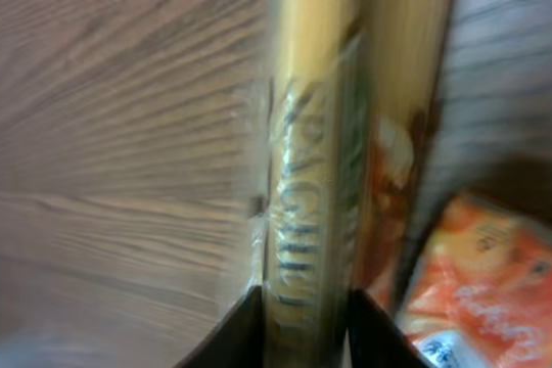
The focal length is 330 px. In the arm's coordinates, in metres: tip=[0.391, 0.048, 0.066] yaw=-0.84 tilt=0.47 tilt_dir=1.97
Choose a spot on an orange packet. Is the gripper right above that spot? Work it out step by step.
Orange packet: pixel (513, 284)
Going straight down, the gripper lands at: (309, 304)
Error right in the picture: about 0.055 m
Error up in the picture: about -0.003 m
Picture right, in the arm's axes = (cos(yaw), sin(yaw)) = (cos(-0.84), sin(-0.84)) = (0.667, -0.745)
Picture up, in the arm's axes = (-sin(yaw), cos(yaw)) = (0.745, 0.667)
Move = error right * picture right + error up * picture up = 0.055 * (0.667, -0.745) + (-0.003) * (0.745, 0.667) = (0.034, -0.043) m
Target = tip + move = (0.391, 0.048) + (0.034, -0.043) = (0.425, 0.005) m
Length of the move = sqrt(0.034^2 + (-0.043)^2) = 0.055 m
Lined up (within 0.02 m)? 0.055 >= 0.02, so no
